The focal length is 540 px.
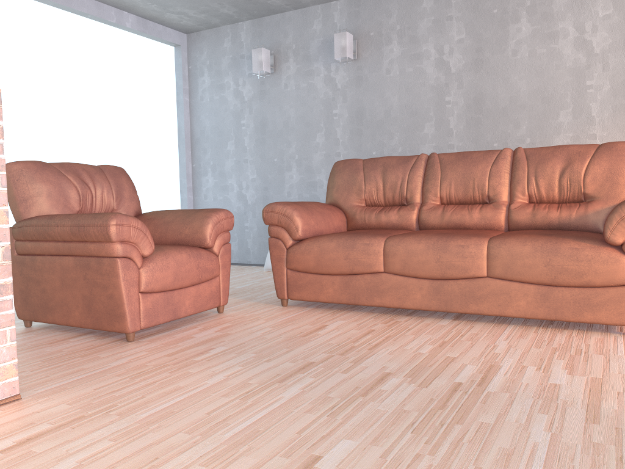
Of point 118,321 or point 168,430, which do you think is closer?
point 168,430

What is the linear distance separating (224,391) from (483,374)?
95cm

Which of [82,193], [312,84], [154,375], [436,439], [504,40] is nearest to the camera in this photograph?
[436,439]

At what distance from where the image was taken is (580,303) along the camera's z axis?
8.37ft

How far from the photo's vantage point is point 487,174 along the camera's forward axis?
3.41 m

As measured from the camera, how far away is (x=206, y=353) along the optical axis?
7.80 feet

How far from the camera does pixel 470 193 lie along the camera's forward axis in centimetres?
345

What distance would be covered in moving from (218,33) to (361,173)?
2.73 meters

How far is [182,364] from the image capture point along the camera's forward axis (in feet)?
7.29

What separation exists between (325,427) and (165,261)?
148 centimetres

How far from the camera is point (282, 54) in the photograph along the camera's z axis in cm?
525

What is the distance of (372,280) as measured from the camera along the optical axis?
3063 millimetres

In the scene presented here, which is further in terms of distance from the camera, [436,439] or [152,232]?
[152,232]

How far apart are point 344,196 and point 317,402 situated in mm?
2264

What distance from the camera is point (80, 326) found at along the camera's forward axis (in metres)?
2.73

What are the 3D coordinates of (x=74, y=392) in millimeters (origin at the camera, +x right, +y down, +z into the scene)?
(-844, 562, 1921)

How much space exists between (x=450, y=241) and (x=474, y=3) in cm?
250

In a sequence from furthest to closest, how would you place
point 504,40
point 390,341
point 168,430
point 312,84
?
point 312,84 → point 504,40 → point 390,341 → point 168,430

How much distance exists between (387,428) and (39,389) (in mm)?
1271

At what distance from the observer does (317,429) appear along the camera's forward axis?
1566 millimetres

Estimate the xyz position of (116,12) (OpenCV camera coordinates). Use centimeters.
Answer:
(-180, -205, 499)

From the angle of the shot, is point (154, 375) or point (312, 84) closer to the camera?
point (154, 375)

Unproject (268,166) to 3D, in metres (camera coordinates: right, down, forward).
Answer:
(-0.44, -0.68, 5.42)
